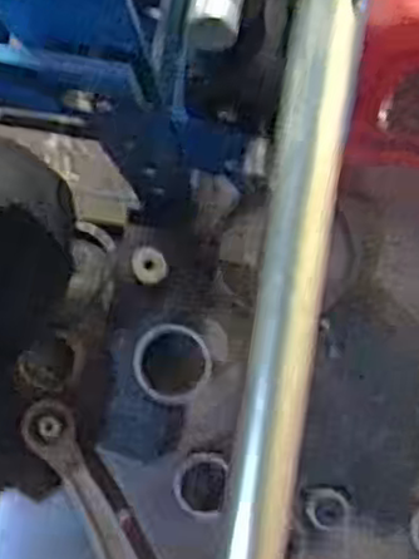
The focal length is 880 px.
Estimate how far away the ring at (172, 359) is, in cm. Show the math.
Endpoints: (172, 323), (172, 406)
Real span ≈ 9.7 cm
Span in pixels = 406 − 323 = 83 px
Depth = focal length × real span ÷ span in pixels = 880 × 9.7 ÷ 83 = 102.8 cm
